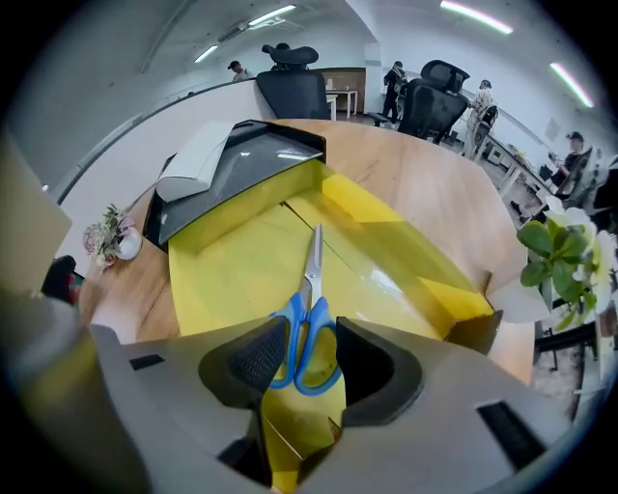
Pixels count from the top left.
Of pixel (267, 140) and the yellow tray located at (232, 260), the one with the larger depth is pixel (267, 140).
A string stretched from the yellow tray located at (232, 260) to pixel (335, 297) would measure 10.9 centimeters.
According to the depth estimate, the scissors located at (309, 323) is 11.2 centimeters from the camera.
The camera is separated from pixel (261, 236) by 15.5 centimeters.
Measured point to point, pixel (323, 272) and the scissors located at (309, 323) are 4.6 centimeters apart.
